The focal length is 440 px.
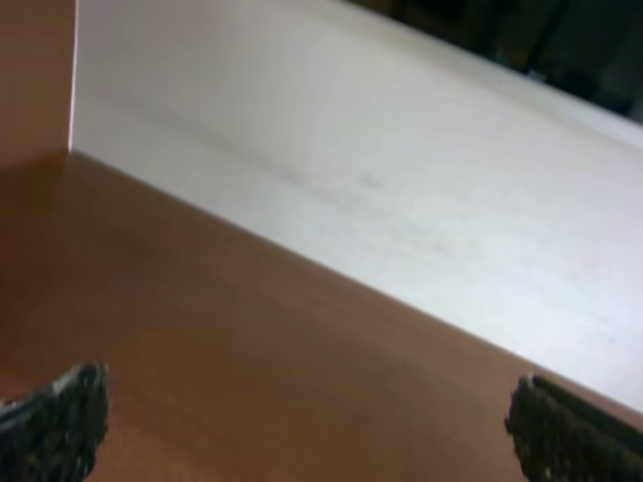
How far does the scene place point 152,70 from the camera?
68.0 centimetres

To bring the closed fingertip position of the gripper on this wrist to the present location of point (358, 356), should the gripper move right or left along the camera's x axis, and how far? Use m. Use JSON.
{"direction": "right", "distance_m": 0.051}

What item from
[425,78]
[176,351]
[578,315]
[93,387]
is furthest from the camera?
[578,315]

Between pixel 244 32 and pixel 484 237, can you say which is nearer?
pixel 244 32

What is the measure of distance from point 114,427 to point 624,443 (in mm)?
407

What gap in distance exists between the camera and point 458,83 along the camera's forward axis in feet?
1.960

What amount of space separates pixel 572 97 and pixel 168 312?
0.593 metres

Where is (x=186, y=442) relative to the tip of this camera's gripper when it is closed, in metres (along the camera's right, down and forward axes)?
(-0.120, 0.148, 0.294)

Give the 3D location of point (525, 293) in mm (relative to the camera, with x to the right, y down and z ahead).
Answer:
(325, 84, 694)

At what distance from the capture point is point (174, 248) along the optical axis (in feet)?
2.076

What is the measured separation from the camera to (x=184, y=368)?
0.458m

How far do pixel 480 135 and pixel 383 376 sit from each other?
1.182ft

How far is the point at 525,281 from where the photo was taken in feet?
2.252

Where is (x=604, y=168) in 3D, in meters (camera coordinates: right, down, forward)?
(0.391, -0.101, 0.599)

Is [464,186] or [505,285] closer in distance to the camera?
[464,186]

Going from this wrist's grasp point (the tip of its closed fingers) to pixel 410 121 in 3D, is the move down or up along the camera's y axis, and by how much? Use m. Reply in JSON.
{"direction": "up", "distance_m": 0.207}

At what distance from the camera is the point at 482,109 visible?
1.981ft

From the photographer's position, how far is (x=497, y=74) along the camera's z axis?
58.4 cm

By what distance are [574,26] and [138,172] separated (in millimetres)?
732

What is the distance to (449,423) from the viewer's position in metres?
0.539

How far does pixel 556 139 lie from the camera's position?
1.963 feet

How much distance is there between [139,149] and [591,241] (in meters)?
0.733

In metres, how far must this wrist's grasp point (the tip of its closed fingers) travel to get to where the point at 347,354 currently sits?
0.499

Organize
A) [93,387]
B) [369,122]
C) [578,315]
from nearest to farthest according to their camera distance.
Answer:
[93,387], [369,122], [578,315]

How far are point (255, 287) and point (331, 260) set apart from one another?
16.7 cm

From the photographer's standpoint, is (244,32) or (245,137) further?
(245,137)

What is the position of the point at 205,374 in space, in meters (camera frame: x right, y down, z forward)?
(-0.124, 0.142, 0.463)
